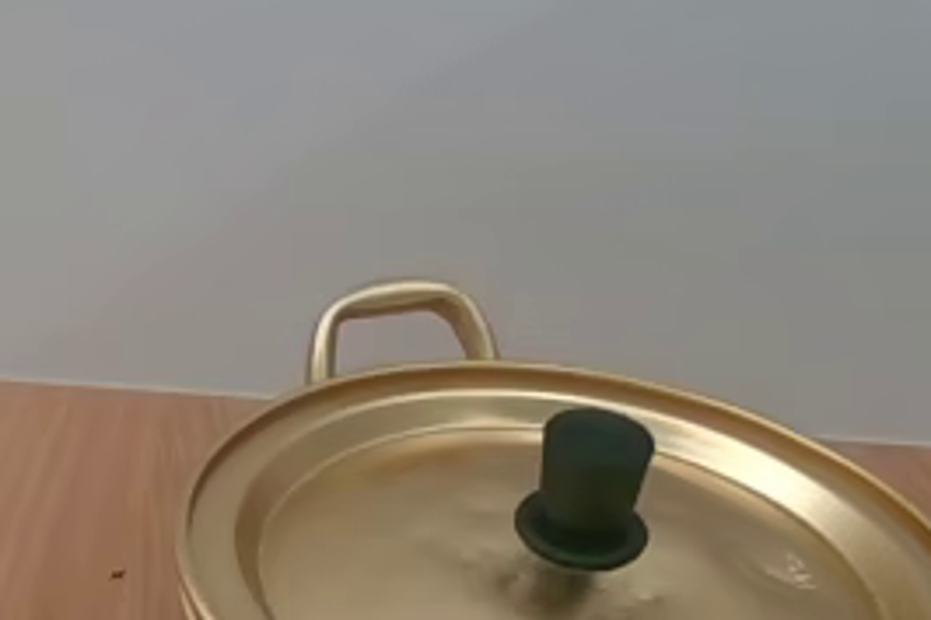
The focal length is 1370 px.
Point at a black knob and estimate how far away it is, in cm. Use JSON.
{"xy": [586, 485], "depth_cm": 27.3}
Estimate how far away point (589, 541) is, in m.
0.278
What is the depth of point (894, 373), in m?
0.488
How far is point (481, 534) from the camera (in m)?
0.286
